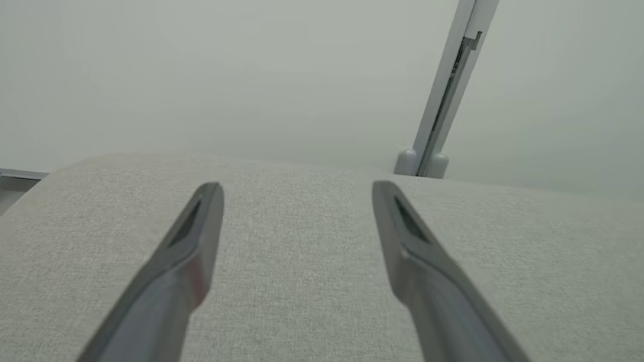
Seen from the camera, the spot at (x=192, y=354) lies at a depth of 25 cm.
From where the picture was taken, the spot at (x=438, y=161) is about 82 cm away.
The estimated depth of the spot at (x=199, y=27) from the camera is 66 cm.
The direct distance between the spot at (x=438, y=161) and the spot at (x=44, y=105) works out to 83 cm.
Of the pair the spot at (x=115, y=226) and the spot at (x=44, y=105), the one farther out is the spot at (x=44, y=105).
